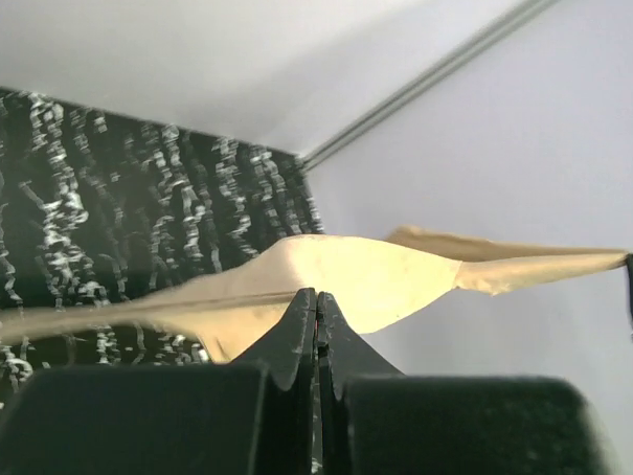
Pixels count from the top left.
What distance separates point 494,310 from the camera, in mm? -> 839 millimeters
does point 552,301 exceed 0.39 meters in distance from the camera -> Yes
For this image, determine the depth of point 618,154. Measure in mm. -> 711 millimeters
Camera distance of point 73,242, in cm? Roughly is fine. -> 58 centimeters
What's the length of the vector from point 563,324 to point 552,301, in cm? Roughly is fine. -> 5 centimeters
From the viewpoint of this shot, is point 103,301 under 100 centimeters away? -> Yes
